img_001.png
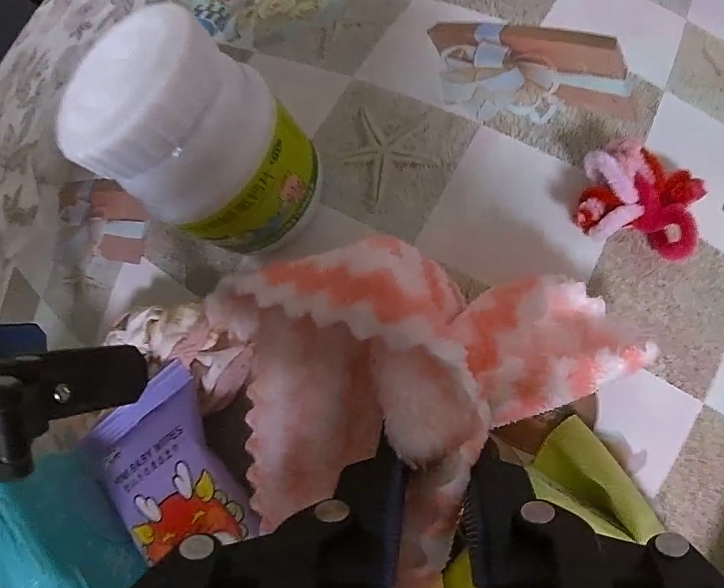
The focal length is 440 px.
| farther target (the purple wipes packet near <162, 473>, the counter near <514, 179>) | The counter. |
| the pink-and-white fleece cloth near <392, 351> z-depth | 10.7 cm. |
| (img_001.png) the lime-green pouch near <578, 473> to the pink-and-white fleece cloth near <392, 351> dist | 8.7 cm. |
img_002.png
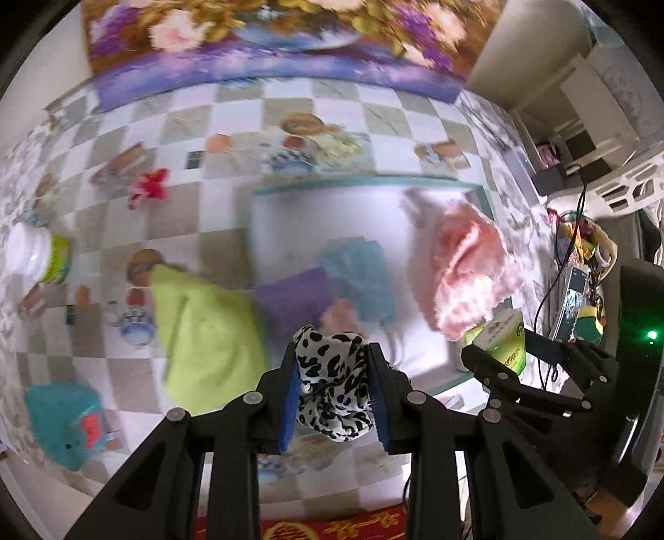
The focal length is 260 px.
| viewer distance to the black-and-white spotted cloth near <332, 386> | 10.4 cm. |
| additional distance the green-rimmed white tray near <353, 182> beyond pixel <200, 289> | 3.4 cm. |
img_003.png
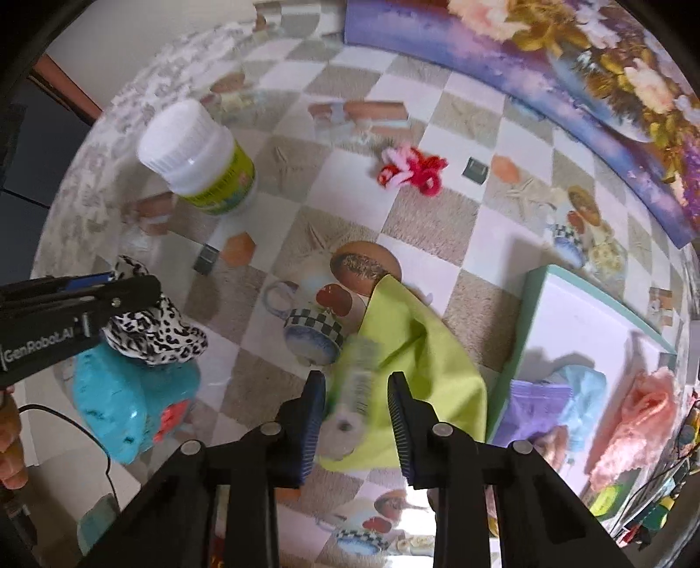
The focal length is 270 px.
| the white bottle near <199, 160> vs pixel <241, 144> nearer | The white bottle near <199, 160>. |
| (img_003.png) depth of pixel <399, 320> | 18.6 cm. |
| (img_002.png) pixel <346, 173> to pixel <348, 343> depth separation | 16.0 cm. |
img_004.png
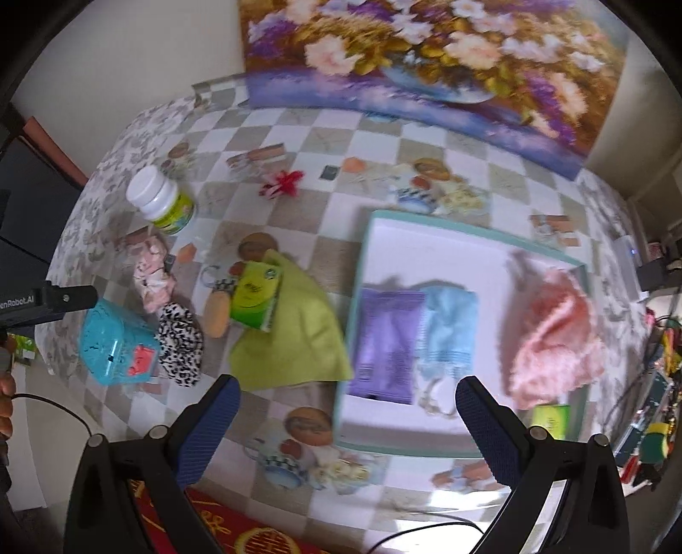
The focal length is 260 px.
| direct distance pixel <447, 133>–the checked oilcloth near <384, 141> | 10.7 cm. |
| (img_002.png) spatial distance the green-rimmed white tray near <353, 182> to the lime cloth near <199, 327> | 20.8 cm. |
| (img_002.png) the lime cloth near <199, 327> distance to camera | 21.4 cm. |
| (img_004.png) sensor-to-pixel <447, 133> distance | 32.2 cm. |
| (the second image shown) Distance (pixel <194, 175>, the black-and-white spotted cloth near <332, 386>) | 26.0 cm. |
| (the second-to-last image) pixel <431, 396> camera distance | 15.8 cm. |
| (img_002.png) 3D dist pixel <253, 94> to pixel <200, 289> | 26.3 cm. |
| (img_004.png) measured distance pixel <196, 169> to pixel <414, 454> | 48.5 cm. |
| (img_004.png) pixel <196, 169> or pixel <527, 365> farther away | Pixel <196, 169>. |
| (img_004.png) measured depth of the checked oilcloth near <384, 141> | 32.0 cm. |
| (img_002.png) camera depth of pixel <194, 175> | 23.4 cm. |
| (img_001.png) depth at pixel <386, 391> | 10.4 cm. |
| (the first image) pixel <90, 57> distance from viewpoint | 10.1 cm. |
